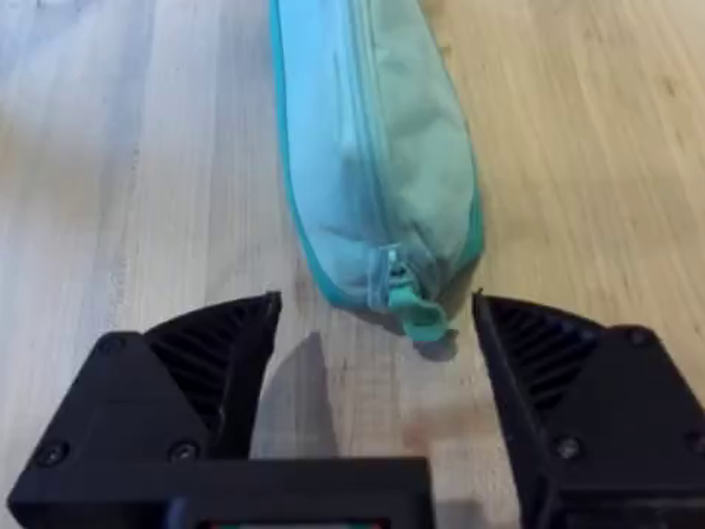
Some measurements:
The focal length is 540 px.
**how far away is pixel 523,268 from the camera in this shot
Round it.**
24 centimetres

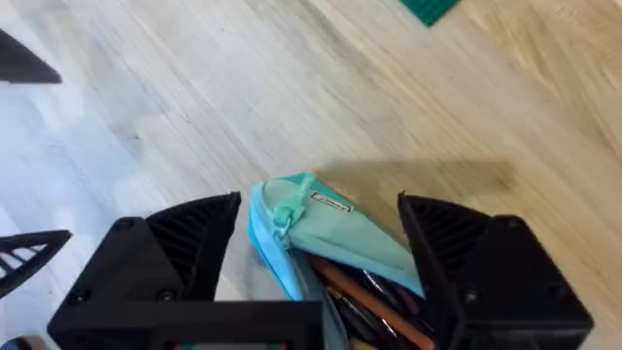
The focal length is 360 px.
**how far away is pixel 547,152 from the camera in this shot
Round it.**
30 centimetres

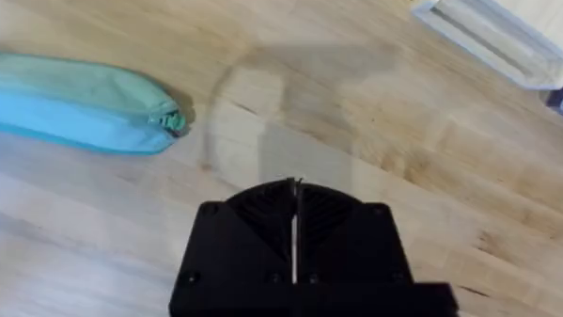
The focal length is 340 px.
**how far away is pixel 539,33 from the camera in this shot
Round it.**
36 centimetres

